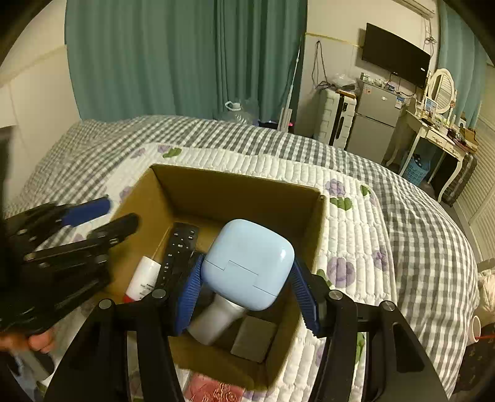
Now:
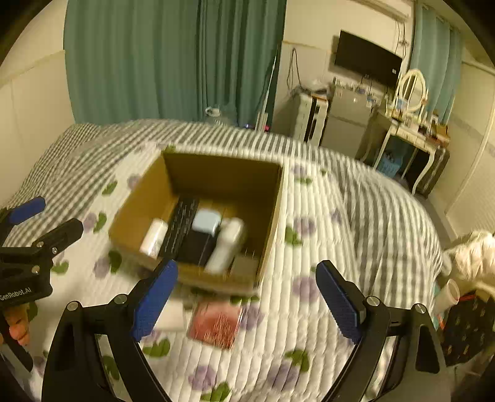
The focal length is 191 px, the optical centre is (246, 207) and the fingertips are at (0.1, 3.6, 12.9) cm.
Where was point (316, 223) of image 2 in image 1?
[356, 267]
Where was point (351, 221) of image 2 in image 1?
[398, 268]
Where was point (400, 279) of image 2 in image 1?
[440, 350]
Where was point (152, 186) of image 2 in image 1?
[141, 208]
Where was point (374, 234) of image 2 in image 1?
[423, 289]
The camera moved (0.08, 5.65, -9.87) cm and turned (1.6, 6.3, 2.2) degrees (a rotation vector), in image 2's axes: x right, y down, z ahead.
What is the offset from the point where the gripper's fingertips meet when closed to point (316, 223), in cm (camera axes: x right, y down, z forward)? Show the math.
In image 1: (356, 267)
Lens distortion: too large to triangulate
Depth by eye ≈ 34.0 cm
Right of the camera ≈ 13.0 cm
Down from the camera ≈ 2.9 cm
Offset = (right, down, depth) - fingertips = (13.0, 2.9, 34.0) - (0.1, 3.6, 12.9) = (12.9, -0.7, 21.1) cm
Is that point where the fingertips would close? no
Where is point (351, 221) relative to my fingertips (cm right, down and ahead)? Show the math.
In image 1: (398, 268)
Lens distortion: too large to triangulate
Depth by eye ≈ 31.5 cm
Right of the camera ≈ 19.4 cm
Down from the camera ≈ 2.6 cm
Offset = (right, down, depth) - fingertips = (19.4, 2.6, 31.5) - (0.1, 3.6, 12.9) = (19.3, -1.0, 18.6) cm
Is that point where the fingertips would close? no
